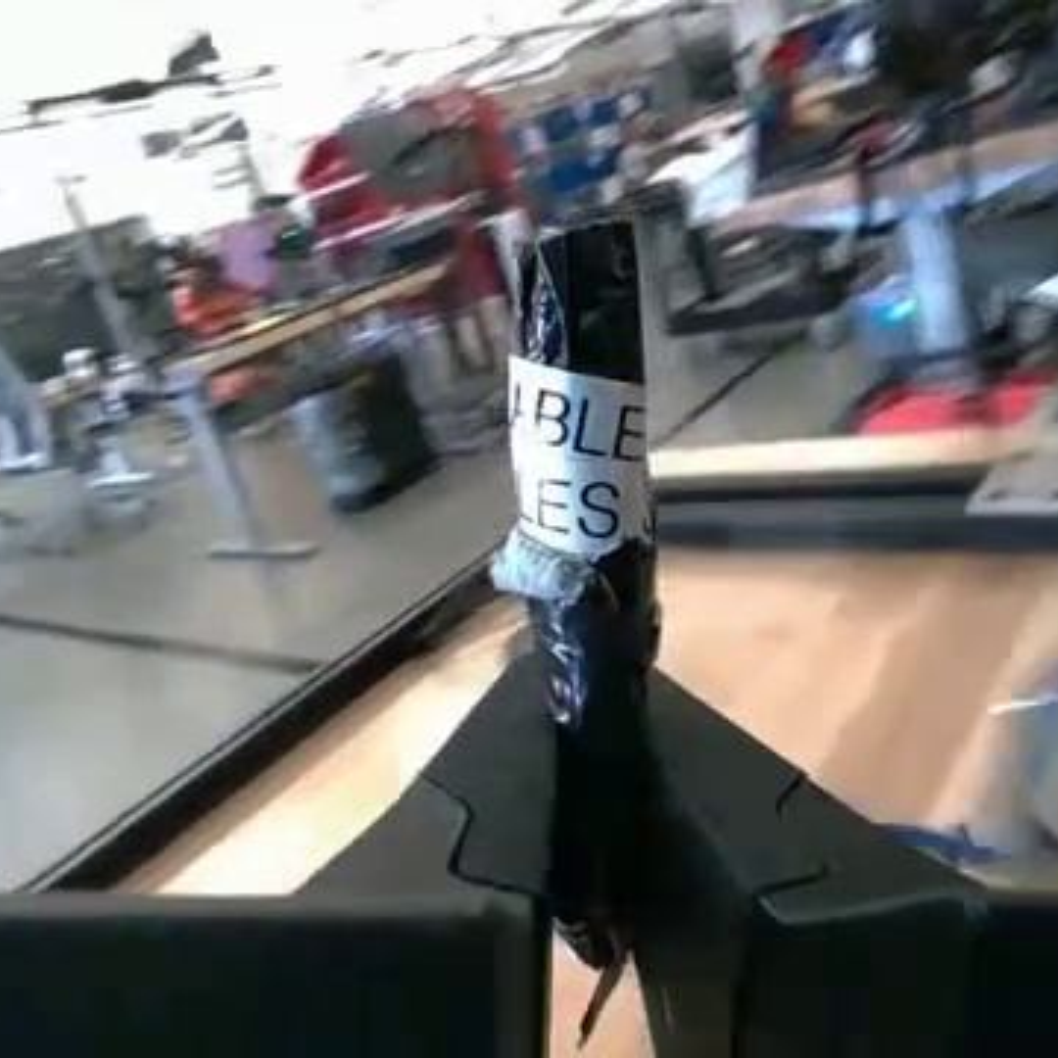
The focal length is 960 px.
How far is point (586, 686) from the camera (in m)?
0.08
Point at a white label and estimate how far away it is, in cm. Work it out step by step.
Position in the image: (574, 412)
Edges: (575, 374), (583, 556)
Size in pixels = √((583 − 575)² + (556 − 374)²) = 182 px
Real size ≈ 1.6 cm
Distance = focal length × real size / size in pixels = 960 × 1.6 / 182 = 8.4 cm
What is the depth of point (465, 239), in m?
3.91
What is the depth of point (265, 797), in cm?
47.8
